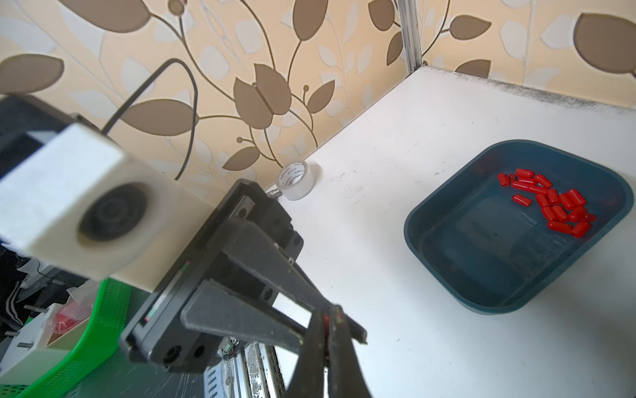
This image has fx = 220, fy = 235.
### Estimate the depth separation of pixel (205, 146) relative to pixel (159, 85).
approximately 10.6 centimeters

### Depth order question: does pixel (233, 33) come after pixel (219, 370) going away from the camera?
yes

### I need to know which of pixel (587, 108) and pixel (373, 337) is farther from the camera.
pixel (587, 108)

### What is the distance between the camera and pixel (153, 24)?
approximately 44.3 centimeters

